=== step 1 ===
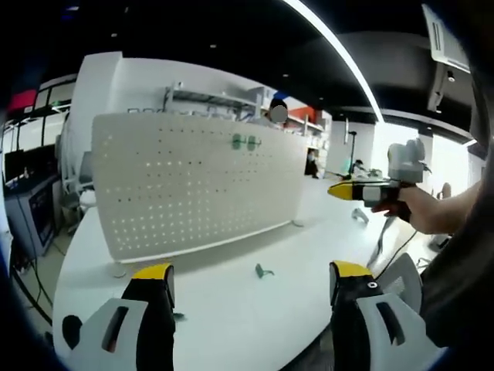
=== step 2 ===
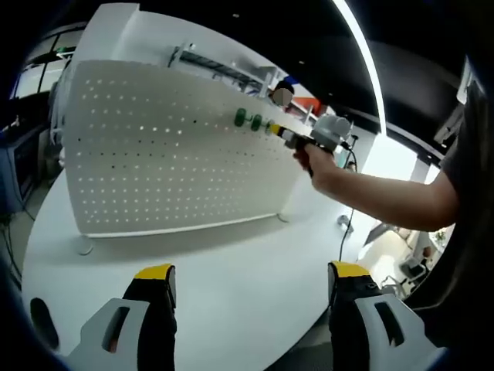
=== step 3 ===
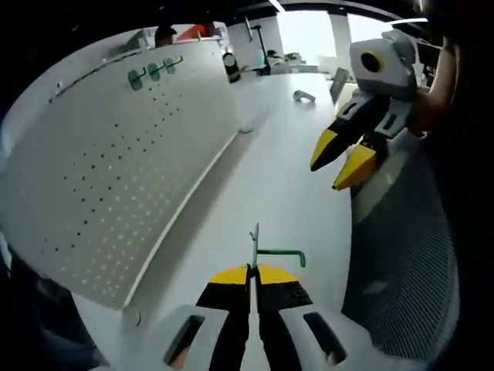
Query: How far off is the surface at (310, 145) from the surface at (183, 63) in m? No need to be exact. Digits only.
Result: 0.42
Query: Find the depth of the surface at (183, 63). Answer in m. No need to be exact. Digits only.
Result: 0.30
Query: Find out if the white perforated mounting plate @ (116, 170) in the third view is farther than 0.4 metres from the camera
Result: No
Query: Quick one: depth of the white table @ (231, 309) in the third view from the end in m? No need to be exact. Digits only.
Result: 0.27
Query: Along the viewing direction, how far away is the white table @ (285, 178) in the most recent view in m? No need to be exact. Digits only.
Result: 0.39
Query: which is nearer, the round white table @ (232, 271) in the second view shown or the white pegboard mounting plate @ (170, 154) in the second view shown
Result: white pegboard mounting plate
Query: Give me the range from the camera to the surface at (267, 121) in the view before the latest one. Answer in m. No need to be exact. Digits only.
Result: 0.40
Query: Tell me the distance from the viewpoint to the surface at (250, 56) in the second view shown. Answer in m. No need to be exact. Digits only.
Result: 2.38
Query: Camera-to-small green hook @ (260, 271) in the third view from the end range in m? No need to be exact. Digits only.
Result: 0.38
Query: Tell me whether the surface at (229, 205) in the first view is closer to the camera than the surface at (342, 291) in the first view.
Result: No
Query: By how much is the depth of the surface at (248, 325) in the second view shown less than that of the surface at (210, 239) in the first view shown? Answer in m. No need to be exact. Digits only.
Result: 0.24
